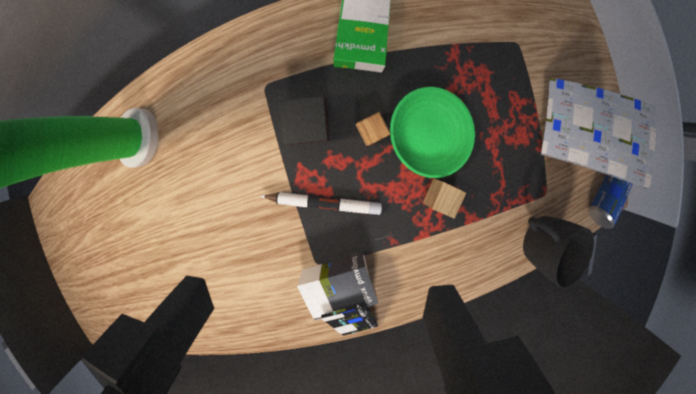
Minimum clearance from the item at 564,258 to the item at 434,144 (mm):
133
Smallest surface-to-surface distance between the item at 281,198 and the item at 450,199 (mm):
56
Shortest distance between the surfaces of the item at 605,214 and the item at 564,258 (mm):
92
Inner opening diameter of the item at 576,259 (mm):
90
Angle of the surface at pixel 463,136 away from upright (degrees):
45
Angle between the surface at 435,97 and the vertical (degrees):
43
